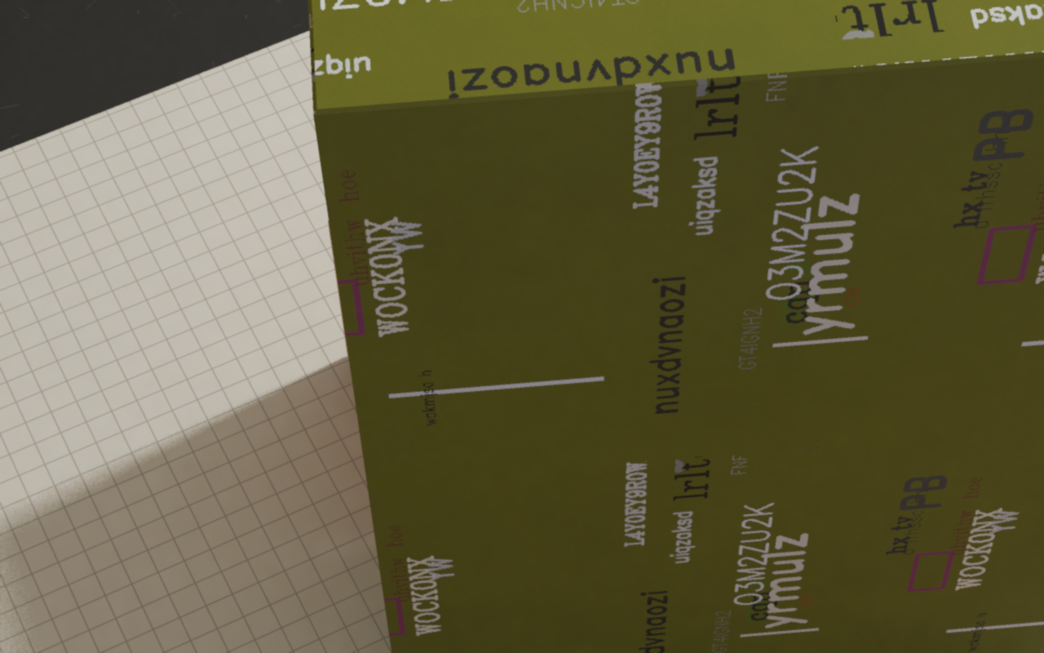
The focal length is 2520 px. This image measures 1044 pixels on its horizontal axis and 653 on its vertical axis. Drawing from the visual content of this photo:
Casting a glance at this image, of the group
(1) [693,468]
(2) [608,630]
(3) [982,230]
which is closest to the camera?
(3) [982,230]

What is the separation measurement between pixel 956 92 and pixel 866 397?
0.112 metres

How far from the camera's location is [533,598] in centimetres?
65.8

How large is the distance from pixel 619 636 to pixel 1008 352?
155 millimetres

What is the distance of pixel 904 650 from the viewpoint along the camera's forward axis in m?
0.703

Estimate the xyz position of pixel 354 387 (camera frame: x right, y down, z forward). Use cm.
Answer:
(-3.8, 1.4, 56.6)

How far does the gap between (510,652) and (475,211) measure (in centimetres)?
20.3

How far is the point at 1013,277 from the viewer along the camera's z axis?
0.551m

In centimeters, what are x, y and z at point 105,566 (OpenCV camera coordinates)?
(-12.4, 7.1, 74.7)

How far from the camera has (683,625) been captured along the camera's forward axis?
2.225ft

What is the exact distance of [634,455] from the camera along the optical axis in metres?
0.601

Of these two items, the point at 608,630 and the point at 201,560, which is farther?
the point at 201,560

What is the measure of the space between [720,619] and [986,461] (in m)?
0.097

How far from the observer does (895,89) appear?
492mm

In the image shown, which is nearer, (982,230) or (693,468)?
(982,230)

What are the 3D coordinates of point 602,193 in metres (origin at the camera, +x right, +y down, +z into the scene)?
(0.016, -0.027, 0.513)

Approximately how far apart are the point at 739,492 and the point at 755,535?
0.077 ft

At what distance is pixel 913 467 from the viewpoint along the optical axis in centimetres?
61.7

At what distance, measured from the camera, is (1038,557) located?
0.663 m

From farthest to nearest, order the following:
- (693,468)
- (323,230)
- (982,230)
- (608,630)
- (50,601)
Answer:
(323,230), (50,601), (608,630), (693,468), (982,230)

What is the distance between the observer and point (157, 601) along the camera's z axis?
0.740m

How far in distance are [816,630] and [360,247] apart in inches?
8.84

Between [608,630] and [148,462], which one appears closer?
[608,630]
